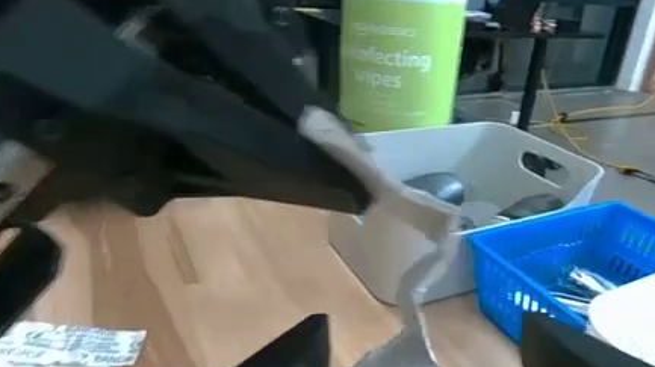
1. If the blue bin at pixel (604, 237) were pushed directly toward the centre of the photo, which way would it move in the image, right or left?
Left
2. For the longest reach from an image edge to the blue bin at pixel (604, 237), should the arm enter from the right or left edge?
Left
